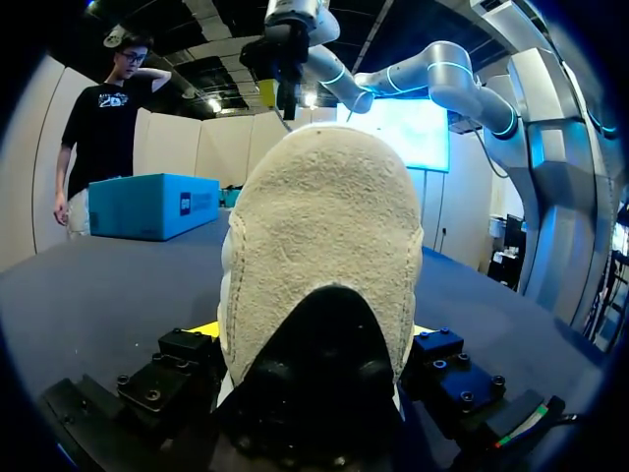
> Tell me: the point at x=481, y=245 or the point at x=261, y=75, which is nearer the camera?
The point at x=261, y=75 sits closer.
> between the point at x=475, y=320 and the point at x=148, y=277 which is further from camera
The more distant is the point at x=148, y=277.
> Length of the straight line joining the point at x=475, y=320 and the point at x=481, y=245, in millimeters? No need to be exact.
Approximately 2844 mm.
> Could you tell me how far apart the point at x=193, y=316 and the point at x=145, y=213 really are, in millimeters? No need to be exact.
329 mm or so.
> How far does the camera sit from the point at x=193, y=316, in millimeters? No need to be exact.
Maybe 150 mm.
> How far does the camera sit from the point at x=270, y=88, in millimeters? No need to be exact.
Looks like 212 mm.
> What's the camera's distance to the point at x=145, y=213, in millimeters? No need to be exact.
I'd say 331 mm.
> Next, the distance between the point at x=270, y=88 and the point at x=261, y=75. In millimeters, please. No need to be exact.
About 27 mm, straight-line.
